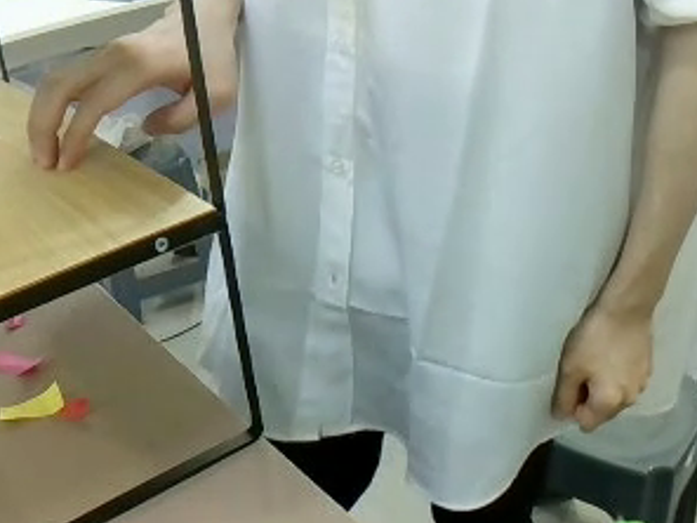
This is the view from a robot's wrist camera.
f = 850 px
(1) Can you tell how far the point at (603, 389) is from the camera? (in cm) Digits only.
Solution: 52.6
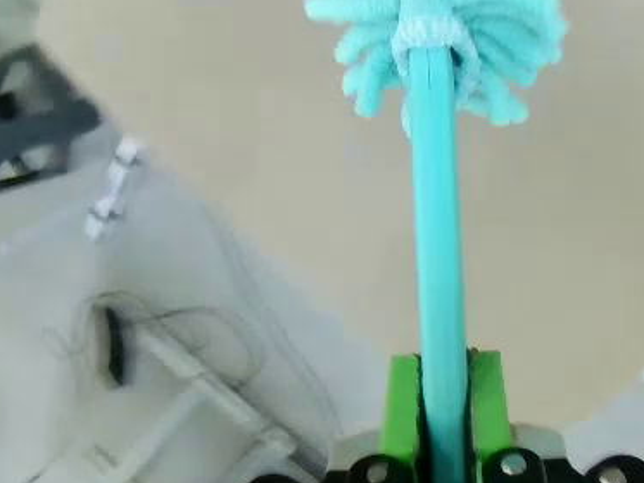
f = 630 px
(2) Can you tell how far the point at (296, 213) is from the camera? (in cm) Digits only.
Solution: 50.5
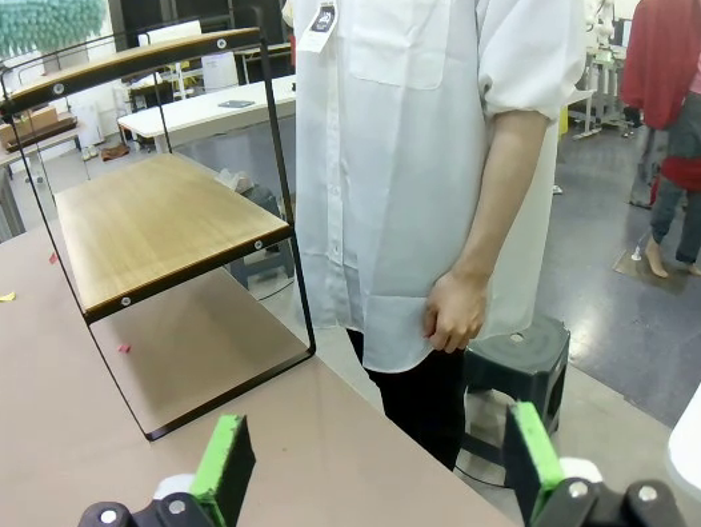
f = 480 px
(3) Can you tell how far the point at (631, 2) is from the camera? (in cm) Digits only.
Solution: 337.1
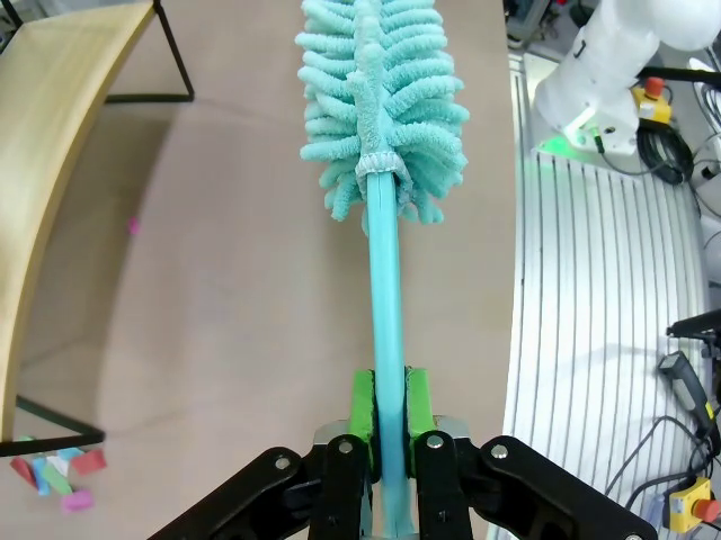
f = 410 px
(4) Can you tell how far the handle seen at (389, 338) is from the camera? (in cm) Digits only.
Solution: 12.9
